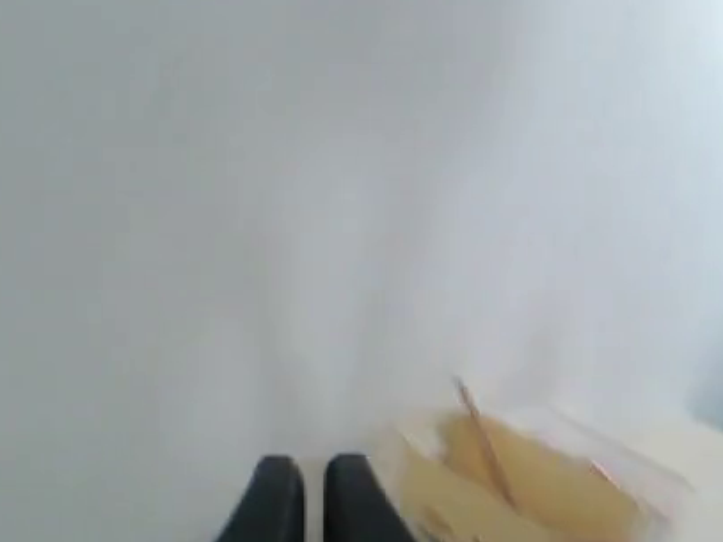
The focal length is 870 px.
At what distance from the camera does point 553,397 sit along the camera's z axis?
104.9 centimetres

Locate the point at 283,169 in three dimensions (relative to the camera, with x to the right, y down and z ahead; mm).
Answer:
(-62, -80, 692)

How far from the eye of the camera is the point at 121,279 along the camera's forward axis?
0.636 m

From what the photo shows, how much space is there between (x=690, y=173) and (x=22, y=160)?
0.783 meters

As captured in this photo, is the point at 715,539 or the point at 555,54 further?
the point at 715,539

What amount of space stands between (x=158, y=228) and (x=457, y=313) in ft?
1.173

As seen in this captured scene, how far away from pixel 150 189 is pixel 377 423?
1.197 feet

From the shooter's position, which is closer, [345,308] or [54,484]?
[54,484]

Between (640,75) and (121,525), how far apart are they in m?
0.676

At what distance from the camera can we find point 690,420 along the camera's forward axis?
4.143 ft

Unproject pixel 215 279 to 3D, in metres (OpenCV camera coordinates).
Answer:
(-0.116, 0.007, 0.689)

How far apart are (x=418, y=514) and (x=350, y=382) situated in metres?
0.134

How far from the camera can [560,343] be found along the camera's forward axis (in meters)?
1.022

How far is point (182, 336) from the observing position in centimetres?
68.7

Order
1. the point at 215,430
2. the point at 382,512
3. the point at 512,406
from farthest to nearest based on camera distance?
1. the point at 512,406
2. the point at 215,430
3. the point at 382,512

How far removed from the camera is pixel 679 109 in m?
0.999

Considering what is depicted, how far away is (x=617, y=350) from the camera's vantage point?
1.101m

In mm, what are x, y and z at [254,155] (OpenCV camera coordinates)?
(-82, -89, 671)

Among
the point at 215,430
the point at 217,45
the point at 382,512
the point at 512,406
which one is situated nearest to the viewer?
the point at 382,512

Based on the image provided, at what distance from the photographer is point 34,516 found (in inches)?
26.16

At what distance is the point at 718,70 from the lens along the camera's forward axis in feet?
3.339

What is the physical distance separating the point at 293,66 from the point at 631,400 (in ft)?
2.350

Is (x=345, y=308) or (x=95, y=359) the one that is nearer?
(x=95, y=359)
